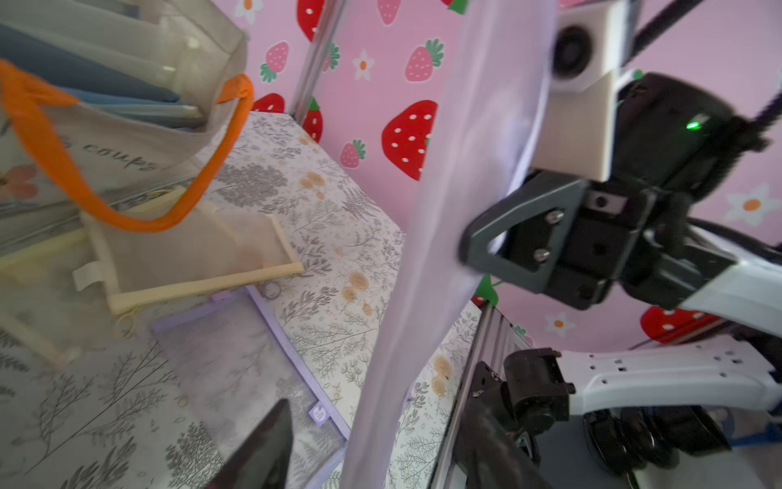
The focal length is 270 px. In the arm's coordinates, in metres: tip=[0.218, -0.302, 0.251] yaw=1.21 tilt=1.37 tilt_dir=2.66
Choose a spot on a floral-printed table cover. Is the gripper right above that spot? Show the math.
Floral-printed table cover: at (102, 426)
Going straight down, the gripper lands: below the image
Offset right in the image ~ -0.127 m
Offset up in the image ~ 0.045 m
Image right, in the arm's axes = (cos(yaw), sin(yaw)) = (cos(1.21), sin(1.21)) = (0.353, 0.936)
Image up, in the arm's axes = (-sin(yaw), cos(yaw)) = (-0.936, 0.353)
Move = offset right * image right + offset up * image up = -0.127 * (0.353, 0.936) + 0.045 * (-0.936, 0.353) = (-0.087, -0.103) m
Target = tip + move = (0.218, -0.302) + (-0.087, -0.103) = (0.131, -0.405) m
Length of the move = sqrt((-0.087)**2 + (-0.103)**2) = 0.135 m
Lined up (within 0.02 m)? 0.135 >= 0.02, so no
